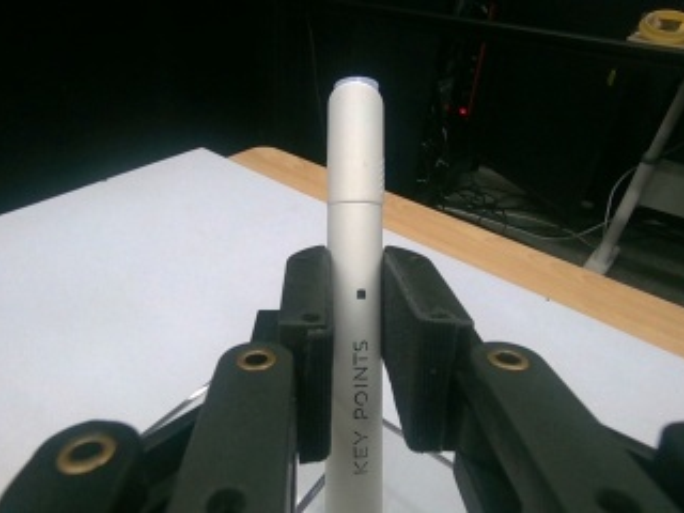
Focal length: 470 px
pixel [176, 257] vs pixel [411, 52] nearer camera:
pixel [176, 257]
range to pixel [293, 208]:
444 mm
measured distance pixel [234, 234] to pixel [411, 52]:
1311 mm
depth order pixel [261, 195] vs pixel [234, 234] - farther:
pixel [261, 195]
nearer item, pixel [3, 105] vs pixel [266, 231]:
pixel [266, 231]
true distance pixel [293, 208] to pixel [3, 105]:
543 mm
